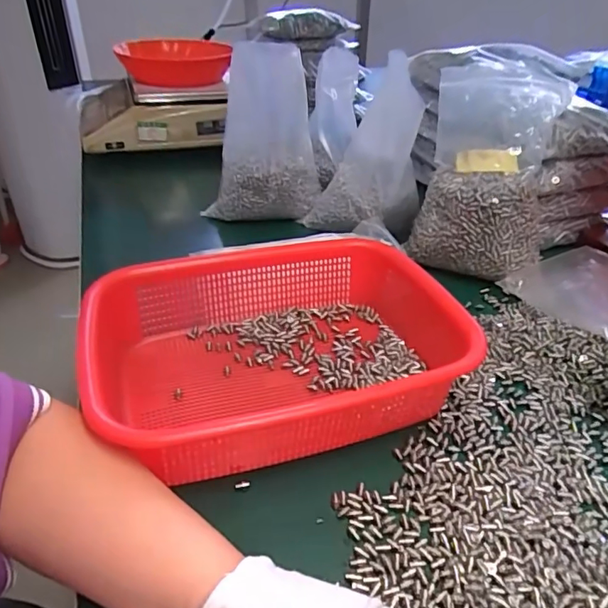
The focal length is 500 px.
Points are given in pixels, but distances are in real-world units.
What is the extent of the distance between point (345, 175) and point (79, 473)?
0.49 m

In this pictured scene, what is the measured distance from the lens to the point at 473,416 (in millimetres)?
404

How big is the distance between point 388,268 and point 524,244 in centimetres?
17.2

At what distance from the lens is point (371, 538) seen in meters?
0.32

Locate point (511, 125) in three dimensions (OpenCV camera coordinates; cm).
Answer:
(21.5, -18.5, 51.9)

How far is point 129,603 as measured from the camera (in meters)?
0.25

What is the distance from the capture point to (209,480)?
345mm

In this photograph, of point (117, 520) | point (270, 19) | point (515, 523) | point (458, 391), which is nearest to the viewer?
point (117, 520)

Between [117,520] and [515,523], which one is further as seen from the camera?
[515,523]

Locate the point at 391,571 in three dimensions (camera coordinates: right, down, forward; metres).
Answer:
(0.052, 0.159, 0.299)

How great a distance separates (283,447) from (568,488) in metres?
0.20

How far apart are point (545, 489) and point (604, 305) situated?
23.1 cm

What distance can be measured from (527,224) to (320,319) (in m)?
0.24

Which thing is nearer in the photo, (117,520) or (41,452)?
(117,520)

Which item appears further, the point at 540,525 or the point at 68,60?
the point at 68,60

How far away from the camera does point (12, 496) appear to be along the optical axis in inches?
10.94

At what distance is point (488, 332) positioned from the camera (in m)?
0.48

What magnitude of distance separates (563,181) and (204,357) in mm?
469

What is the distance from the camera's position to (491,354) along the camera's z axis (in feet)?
1.53

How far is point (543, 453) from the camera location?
375 mm

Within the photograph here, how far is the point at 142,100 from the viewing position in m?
0.92

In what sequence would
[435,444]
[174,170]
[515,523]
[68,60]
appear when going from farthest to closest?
[68,60]
[174,170]
[435,444]
[515,523]

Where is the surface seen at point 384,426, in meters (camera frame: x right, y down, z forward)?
(0.061, 0.093, 0.379)
